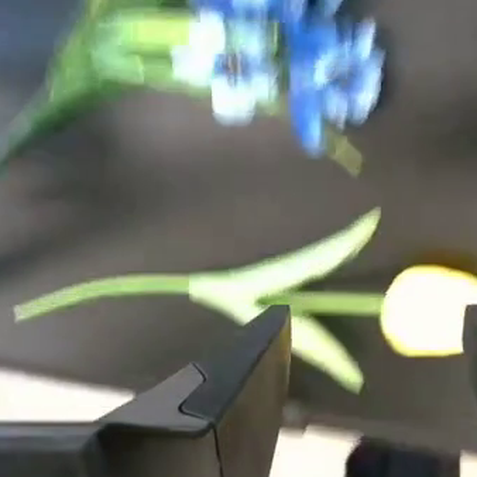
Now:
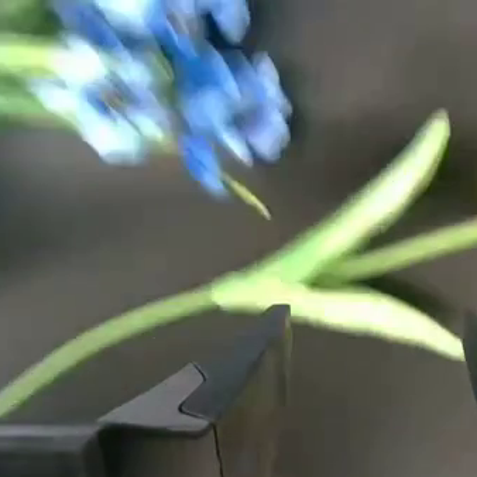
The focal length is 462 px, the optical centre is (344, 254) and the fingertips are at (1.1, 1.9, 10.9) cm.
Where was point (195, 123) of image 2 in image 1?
[304, 85]
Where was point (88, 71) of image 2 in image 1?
[215, 39]
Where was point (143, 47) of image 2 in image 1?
[262, 16]
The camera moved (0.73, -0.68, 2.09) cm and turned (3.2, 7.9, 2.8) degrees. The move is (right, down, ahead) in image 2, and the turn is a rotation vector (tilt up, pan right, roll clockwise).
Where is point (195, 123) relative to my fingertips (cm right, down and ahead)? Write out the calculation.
Same point in image 1: (304, 85)
Lens distortion: small
Without the rotation = (304, 85) rotated by (-3.2, -7.9, -2.8) degrees = (232, 114)
Disparity in x = 232 − 195 = 37 px
Pixels from centre = 232 − 344 = -112 px
Depth = (focal length × move right − pixels from centre × move ahead) / disparity = (462 × 0.73 − (-112) × 2.09) / 37 = (337.26 − (-234.08)) / 37 = 571.34 / 37 = 15.4 cm
Right of the camera = (x − centre x) × depth / focal length = (195 − 344) × 15.4 / 462 = -5.0 cm
Down from the camera = (y − centre y) × depth / focal length = (123 − 254) × 15.4 / 462 = -4.4 cm
Offset = (right, down, depth) − fingertips = (-5.0, -4.4, 15.4) − (1.1, 1.9, 10.9) = (-6.1, -6.3, 4.5) cm
Between the fingers? no
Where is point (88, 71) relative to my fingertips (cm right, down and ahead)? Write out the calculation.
Same point in image 1: (215, 39)
Lens distortion: small
Without the rotation = (215, 39) rotated by (-3.2, -7.9, -2.8) degrees = (137, 68)
Disparity in x = 137 − 88 = 49 px
Pixels from centre = 137 − 344 = -207 px
Depth = (focal length × move right − pixels from centre × move ahead) / disparity = (462 × 0.73 − (-207) × 2.09) / 49 = (337.26 − (-432.63)) / 49 = 769.89 / 49 = 15.7 cm
Right of the camera = (x − centre x) × depth / focal length = (88 − 344) × 15.7 / 462 = -8.7 cm
Down from the camera = (y − centre y) × depth / focal length = (71 − 254) × 15.7 / 462 = -6.2 cm
Offset = (right, down, depth) − fingertips = (-8.7, -6.2, 15.7) − (1.1, 1.9, 10.9) = (-9.8, -8.1, 4.8) cm
Between the fingers? no
